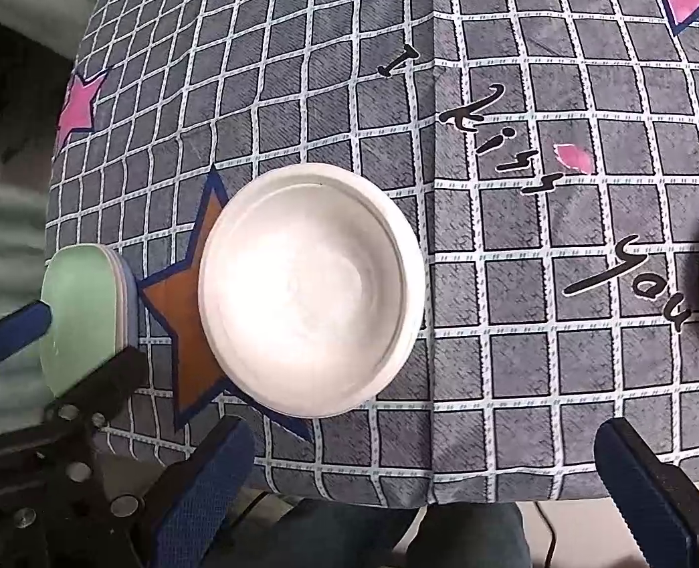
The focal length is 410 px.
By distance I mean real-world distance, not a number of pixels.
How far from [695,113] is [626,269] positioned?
0.442 ft

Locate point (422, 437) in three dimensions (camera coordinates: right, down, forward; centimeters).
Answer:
(4.5, 9.9, 24.7)

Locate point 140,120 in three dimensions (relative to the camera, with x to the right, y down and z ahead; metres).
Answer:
(-0.238, -0.178, 0.385)

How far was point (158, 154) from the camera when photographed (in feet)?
1.210

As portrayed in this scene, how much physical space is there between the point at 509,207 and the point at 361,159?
0.114m

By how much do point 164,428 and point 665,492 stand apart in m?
0.398

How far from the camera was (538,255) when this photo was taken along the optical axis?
0.227 meters

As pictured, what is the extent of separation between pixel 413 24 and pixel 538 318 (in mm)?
247

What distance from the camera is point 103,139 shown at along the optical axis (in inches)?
16.13

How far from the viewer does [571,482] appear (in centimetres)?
21.0

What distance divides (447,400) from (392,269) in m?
0.087

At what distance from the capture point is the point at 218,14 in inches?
13.90

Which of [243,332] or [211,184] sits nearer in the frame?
[243,332]

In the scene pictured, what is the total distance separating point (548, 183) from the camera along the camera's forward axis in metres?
0.228

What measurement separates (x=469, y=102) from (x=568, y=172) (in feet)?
0.278

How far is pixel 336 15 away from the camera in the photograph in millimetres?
305

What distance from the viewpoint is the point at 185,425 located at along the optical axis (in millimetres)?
341

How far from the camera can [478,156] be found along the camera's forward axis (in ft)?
0.814

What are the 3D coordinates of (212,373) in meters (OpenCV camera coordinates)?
(-0.118, 0.074, 0.328)

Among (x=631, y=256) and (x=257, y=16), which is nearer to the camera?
(x=631, y=256)

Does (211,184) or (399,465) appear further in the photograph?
(211,184)
